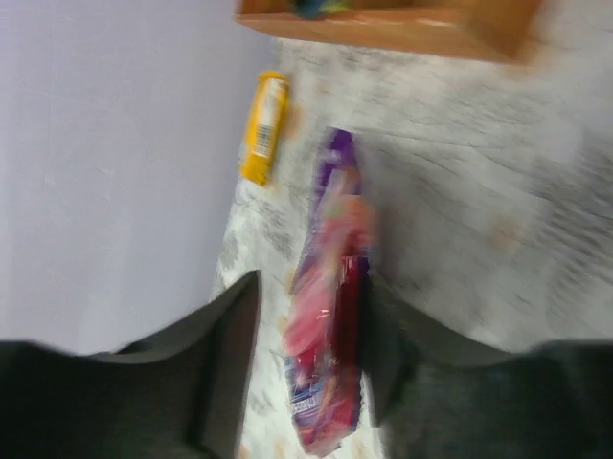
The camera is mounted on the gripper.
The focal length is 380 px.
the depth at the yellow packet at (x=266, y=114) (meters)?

Close to 0.379 m.

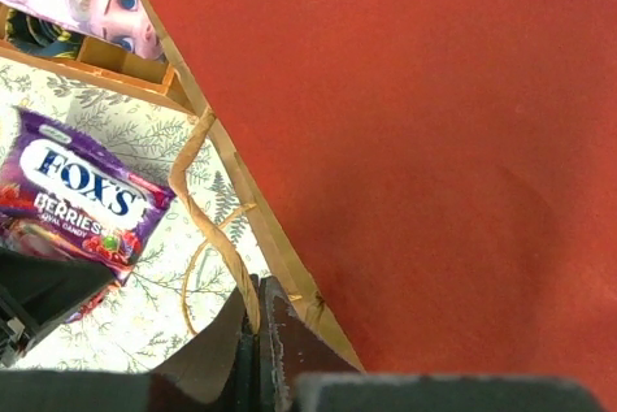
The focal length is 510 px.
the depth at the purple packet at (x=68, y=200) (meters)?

Close to 0.392 m.

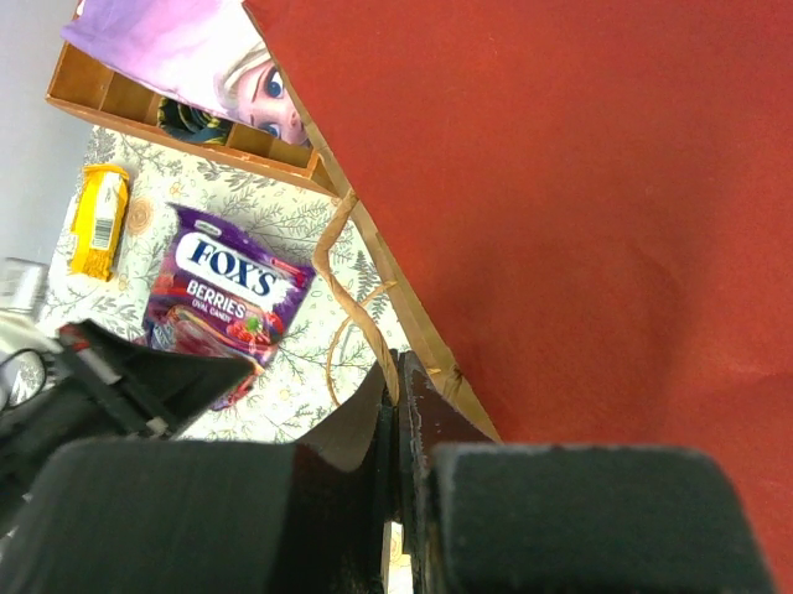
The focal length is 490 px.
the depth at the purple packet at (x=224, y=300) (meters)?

Close to 0.389 m.

